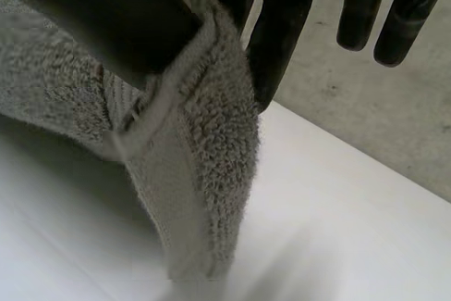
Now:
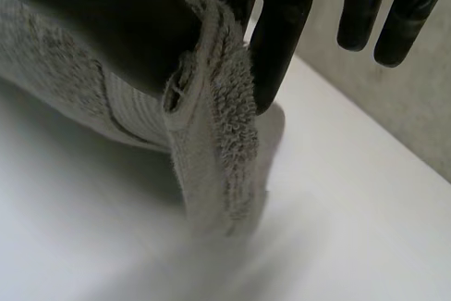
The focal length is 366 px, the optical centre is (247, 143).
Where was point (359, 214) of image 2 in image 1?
[340, 225]
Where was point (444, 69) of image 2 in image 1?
[392, 75]
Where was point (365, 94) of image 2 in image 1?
[322, 112]
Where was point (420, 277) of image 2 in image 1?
[417, 281]
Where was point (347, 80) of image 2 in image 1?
[301, 100]
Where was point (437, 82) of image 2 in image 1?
[388, 88]
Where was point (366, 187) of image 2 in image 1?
[342, 198]
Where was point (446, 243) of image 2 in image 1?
[434, 242]
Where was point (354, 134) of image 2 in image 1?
[318, 150]
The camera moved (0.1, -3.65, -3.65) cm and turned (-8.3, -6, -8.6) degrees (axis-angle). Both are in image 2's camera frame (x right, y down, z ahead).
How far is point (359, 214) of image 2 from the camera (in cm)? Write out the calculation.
Match in image 1: (340, 225)
Lens distortion: small
Without the rotation = (340, 225) rotated by (8.3, 6, 8.6) degrees = (370, 188)
Disparity in y = 188 − 214 = -26 px
Pixels from centre = 188 − 143 = 45 px
Depth = (focal length × move down − pixels from centre × move ahead) ÷ disparity = (366 × (-3.65) − 45 × (-3.65)) ÷ (-26) = (-1335.9 − (-164.25)) ÷ (-26) = -1171.65 ÷ (-26) = 45.1 cm
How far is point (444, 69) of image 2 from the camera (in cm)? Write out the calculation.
Match in image 1: (392, 75)
Lens distortion: small
Without the rotation = (392, 75) rotated by (8.3, 6, 8.6) degrees = (458, 41)
Disparity in y = 41 − 69 = -28 px
Pixels from centre = 41 − 143 = -102 px
Depth = (focal length × move down − pixels from centre × move ahead) ÷ disparity = (366 × (-3.65) − (-102) × (-3.65)) ÷ (-28) = (-1335.9 − 372.3) ÷ (-28) = -1708.2 ÷ (-28) = 61.0 cm
